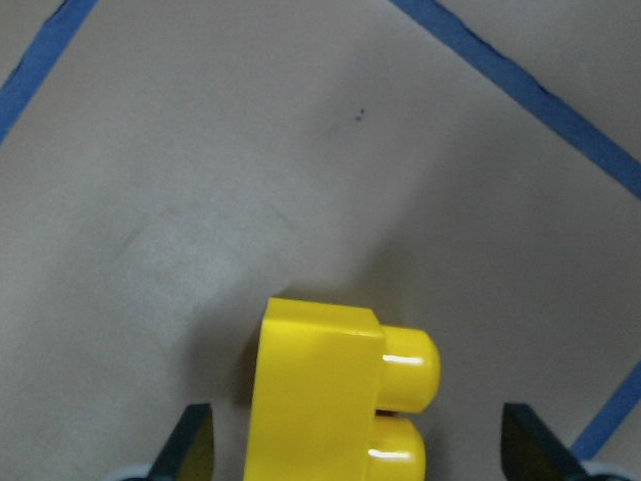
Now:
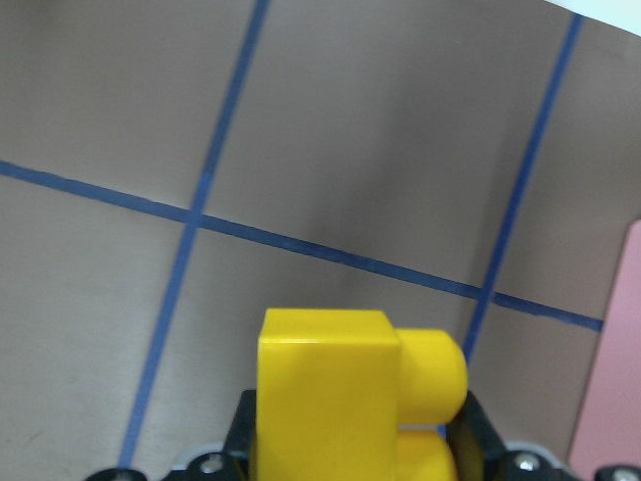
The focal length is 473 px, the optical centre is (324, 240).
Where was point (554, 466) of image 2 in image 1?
on the gripper
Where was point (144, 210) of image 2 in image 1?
out of view
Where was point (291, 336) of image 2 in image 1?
moved
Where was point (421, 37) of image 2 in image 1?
out of view
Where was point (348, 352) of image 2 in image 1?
moved
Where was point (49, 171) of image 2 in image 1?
[527, 60]
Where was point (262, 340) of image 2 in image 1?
moved
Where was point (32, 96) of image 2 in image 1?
out of view
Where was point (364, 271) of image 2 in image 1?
out of view
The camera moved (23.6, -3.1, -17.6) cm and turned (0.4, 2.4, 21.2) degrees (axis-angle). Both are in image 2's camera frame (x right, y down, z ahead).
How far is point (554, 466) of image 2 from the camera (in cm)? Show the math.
Same point in image 1: it moves with the camera, so can't triangulate
Depth ≈ 10.9 cm
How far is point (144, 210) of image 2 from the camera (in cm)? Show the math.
Same point in image 1: out of view, so can't triangulate
Depth ≈ 35.2 cm
